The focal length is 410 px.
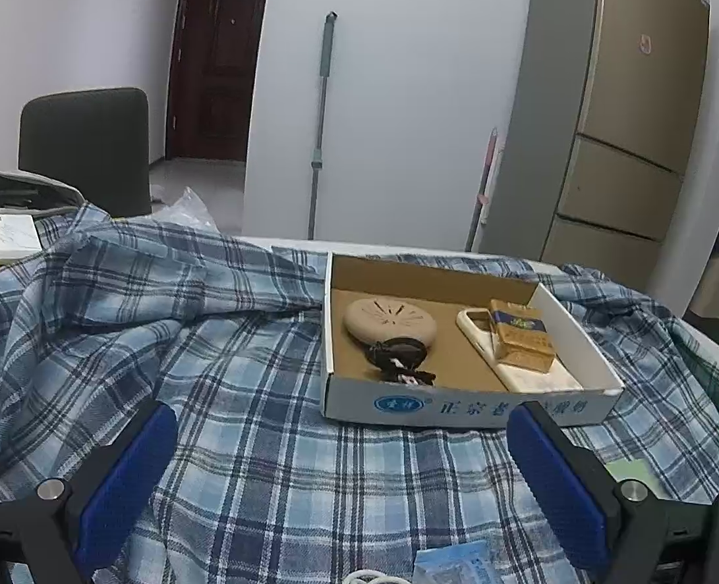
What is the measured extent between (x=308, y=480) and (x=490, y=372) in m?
0.19

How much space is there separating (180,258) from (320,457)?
0.618 feet

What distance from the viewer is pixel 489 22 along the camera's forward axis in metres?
1.19

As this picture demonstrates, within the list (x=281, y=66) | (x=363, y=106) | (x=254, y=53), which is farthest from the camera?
(x=254, y=53)

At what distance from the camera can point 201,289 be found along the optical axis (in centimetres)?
29.8

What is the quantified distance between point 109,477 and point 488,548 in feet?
0.65

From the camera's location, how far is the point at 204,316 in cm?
30.8

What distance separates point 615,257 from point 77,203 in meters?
1.41

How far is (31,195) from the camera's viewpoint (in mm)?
356

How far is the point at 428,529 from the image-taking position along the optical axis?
0.641 ft

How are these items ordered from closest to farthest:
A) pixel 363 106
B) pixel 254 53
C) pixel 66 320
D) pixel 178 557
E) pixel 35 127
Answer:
pixel 178 557 < pixel 66 320 < pixel 35 127 < pixel 363 106 < pixel 254 53

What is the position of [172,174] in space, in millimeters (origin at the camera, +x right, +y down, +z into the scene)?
(-1673, -1058, 3267)

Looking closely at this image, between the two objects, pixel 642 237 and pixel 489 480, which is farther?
pixel 642 237

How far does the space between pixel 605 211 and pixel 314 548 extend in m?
1.24

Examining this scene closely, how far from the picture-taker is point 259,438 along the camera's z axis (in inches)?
9.20

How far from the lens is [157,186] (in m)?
2.93

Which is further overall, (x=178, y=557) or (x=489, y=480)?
(x=489, y=480)

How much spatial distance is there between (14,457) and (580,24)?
141.7cm

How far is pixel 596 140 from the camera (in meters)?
0.95

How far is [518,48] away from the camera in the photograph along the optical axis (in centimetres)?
123.9

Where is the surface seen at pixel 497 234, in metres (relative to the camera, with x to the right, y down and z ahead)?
(0.526, -0.218, 1.464)

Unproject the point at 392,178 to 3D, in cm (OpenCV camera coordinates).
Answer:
(12.3, -41.7, 145.3)
